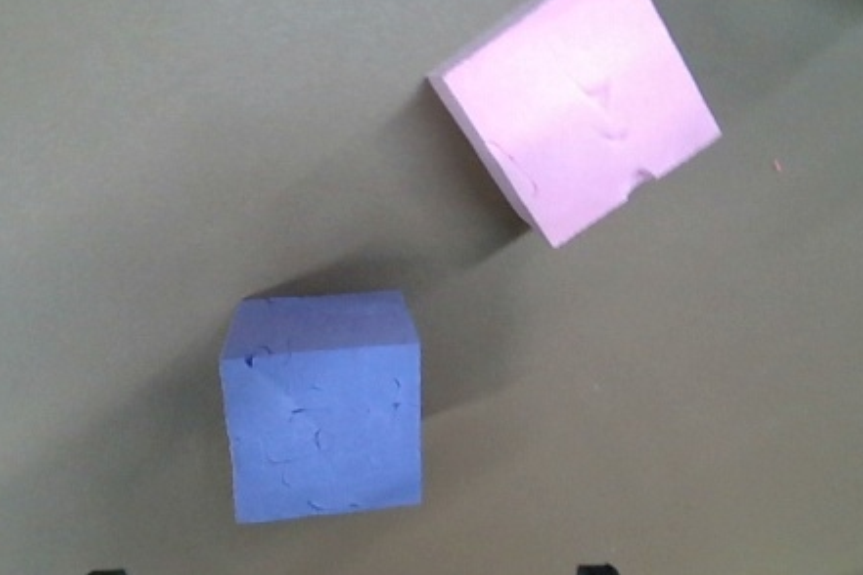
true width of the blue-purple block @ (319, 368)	6.1cm
